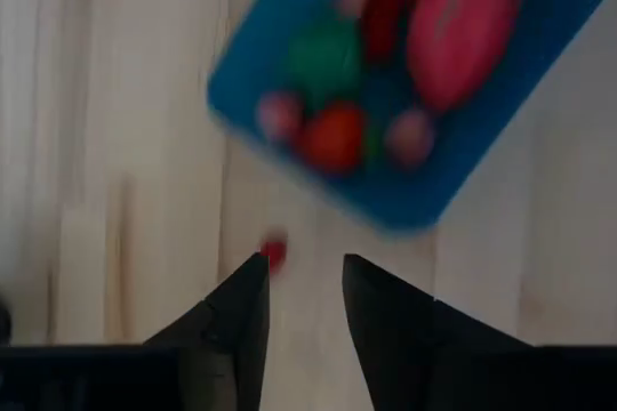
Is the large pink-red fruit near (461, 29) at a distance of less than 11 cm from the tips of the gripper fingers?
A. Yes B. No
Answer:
B. No
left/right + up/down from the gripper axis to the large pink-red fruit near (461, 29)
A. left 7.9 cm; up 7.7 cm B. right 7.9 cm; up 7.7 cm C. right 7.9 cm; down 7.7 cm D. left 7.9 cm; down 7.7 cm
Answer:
B. right 7.9 cm; up 7.7 cm
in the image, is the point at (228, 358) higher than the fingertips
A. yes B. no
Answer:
B. no
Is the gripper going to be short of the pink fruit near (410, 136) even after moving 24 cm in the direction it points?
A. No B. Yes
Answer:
A. No
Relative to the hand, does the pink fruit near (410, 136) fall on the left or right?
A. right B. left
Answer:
A. right
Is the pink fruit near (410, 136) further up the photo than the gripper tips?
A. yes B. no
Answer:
A. yes
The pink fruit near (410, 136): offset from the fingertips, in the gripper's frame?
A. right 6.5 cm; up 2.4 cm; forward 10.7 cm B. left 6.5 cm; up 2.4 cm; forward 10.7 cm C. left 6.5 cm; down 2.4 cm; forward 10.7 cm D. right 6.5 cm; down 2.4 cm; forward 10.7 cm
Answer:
A. right 6.5 cm; up 2.4 cm; forward 10.7 cm
